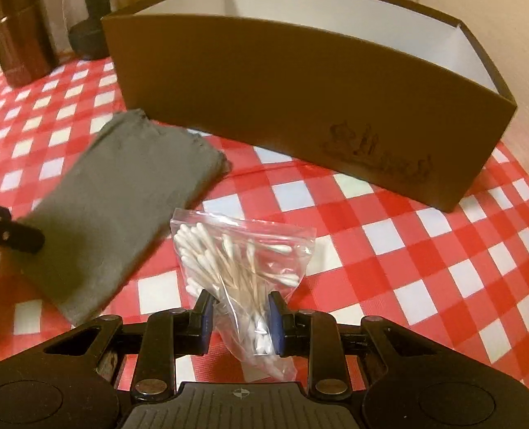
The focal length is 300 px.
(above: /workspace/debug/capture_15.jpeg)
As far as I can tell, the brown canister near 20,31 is 31 cm from the camera.
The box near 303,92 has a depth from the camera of 21 cm.
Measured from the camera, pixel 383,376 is 6 cm away.
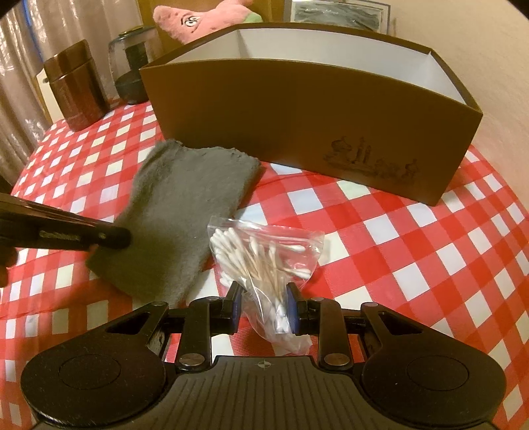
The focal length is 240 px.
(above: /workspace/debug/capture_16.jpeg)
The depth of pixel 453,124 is 14 cm.
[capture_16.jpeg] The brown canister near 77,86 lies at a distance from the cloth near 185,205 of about 42 cm.
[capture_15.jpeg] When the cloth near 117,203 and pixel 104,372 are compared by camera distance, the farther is the cloth near 117,203.
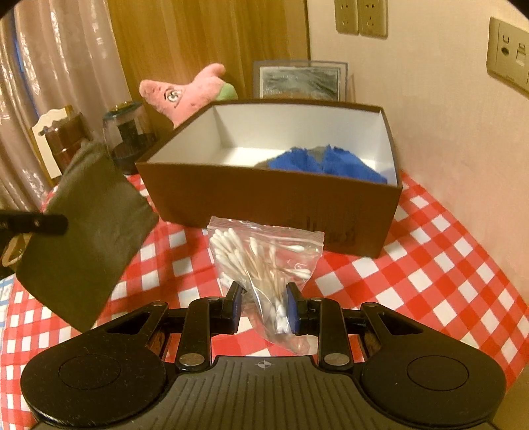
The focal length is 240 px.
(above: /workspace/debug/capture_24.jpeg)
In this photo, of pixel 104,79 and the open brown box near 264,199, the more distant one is pixel 104,79.
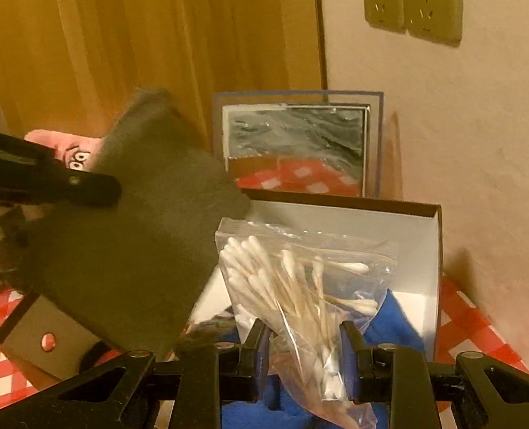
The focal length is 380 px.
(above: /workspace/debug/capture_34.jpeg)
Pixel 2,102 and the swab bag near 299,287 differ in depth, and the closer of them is the swab bag near 299,287.
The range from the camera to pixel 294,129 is 46 cm.
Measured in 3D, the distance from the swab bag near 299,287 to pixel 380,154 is 33 cm.
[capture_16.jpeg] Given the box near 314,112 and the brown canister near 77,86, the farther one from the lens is the brown canister.
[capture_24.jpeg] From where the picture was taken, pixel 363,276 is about 28 cm away.
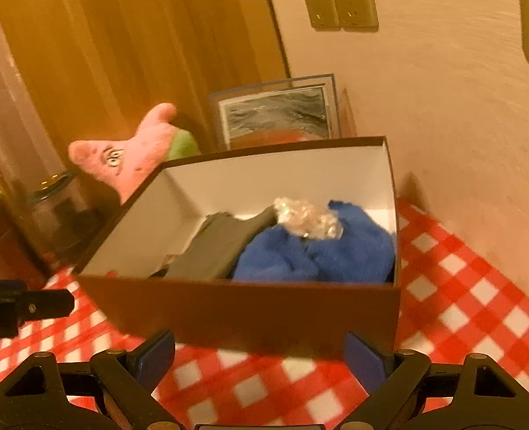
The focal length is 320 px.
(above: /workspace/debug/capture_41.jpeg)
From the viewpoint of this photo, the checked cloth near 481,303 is 29 cm away.
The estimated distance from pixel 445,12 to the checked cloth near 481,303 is 32 cm.
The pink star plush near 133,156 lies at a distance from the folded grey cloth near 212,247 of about 22 cm.
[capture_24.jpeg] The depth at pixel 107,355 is 5 cm.
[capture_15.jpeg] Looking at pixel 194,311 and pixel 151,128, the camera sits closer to pixel 194,311.
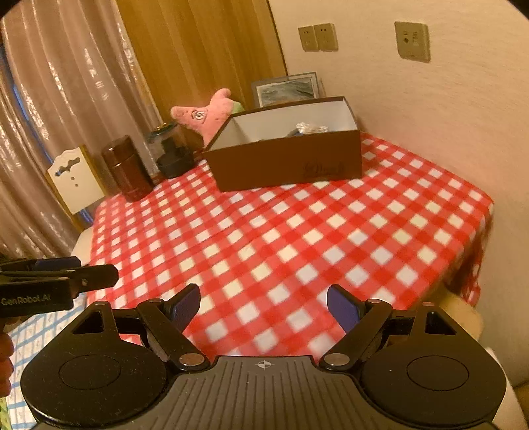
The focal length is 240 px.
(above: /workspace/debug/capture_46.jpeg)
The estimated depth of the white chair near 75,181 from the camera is 119 cm.
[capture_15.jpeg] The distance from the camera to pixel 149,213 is 21 cm.
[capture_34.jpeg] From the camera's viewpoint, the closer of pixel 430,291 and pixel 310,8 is pixel 430,291.
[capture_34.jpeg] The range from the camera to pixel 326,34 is 56 cm.
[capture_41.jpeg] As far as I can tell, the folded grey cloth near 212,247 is 46 cm from the camera.
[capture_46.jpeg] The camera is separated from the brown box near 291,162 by 51 cm.
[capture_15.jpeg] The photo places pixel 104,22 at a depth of 21 cm.
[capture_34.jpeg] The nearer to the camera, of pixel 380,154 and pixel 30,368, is pixel 30,368.
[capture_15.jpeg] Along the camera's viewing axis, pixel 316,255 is 21 cm out.
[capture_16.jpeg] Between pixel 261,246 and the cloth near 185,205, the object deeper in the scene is the cloth near 185,205.
